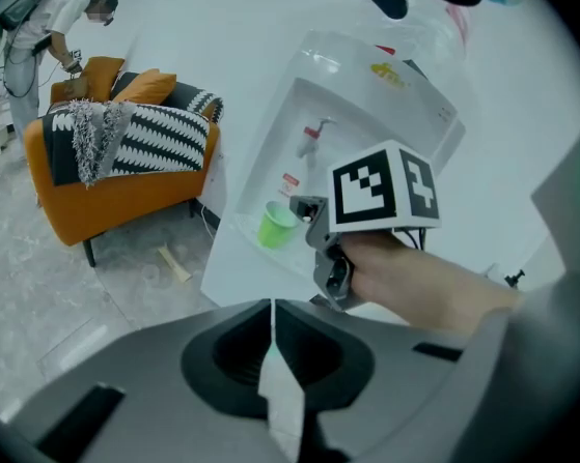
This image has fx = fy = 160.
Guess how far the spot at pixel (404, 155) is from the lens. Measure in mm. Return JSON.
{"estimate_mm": 97}
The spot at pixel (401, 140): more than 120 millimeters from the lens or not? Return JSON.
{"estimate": true}
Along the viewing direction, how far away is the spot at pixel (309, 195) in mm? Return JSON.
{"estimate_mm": 303}
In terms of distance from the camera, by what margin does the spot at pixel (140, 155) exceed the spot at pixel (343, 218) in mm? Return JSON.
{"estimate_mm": 171}
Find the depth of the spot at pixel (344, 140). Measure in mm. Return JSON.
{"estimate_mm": 241}
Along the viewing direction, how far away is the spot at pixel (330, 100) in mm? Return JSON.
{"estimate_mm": 193}
